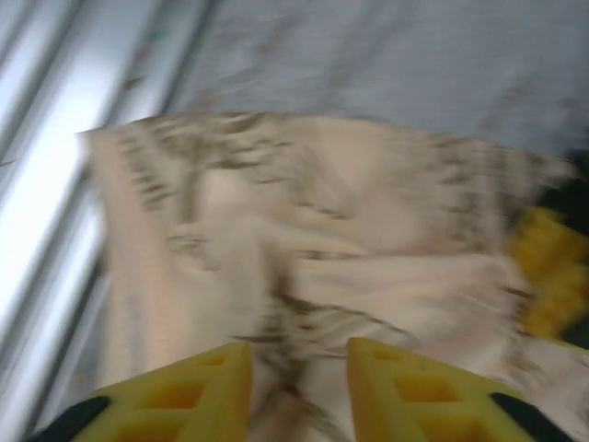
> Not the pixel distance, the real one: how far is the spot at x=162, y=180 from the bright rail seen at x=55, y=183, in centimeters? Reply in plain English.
Roughly 4.1 centimetres.
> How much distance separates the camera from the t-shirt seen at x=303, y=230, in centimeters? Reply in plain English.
Approximately 18.3 centimetres.
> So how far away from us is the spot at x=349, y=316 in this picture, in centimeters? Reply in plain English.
Approximately 17.7 centimetres.
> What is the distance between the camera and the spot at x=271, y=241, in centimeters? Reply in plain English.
About 17.7 centimetres.
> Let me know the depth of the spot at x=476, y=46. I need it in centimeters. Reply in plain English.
The depth is 25.0 centimetres.
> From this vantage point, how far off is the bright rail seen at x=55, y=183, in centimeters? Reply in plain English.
Depth: 14.2 centimetres.
